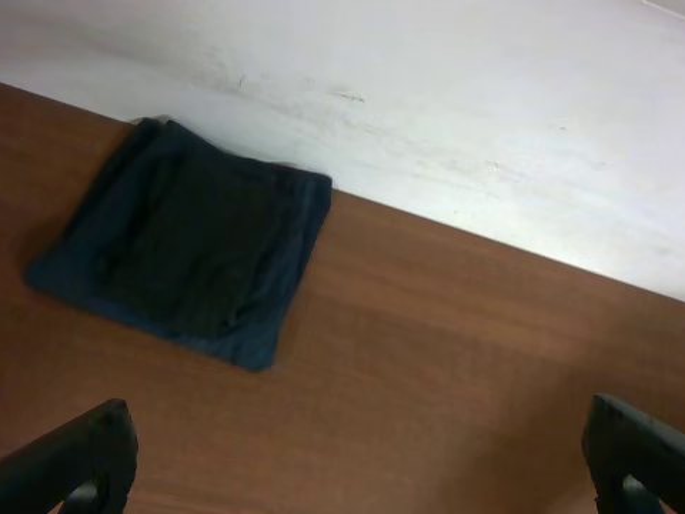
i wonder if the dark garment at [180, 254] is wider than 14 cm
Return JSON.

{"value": true}

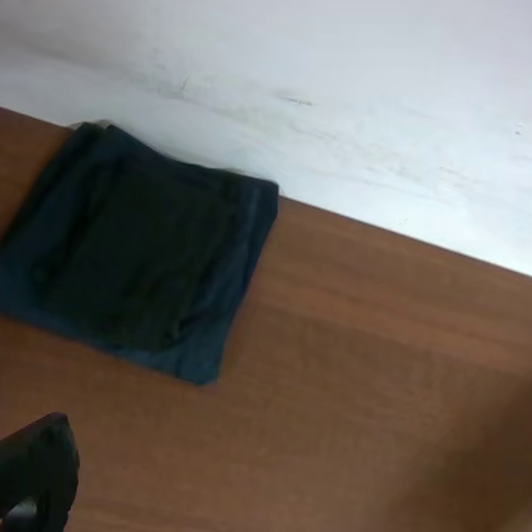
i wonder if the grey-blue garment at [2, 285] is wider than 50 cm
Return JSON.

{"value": false}

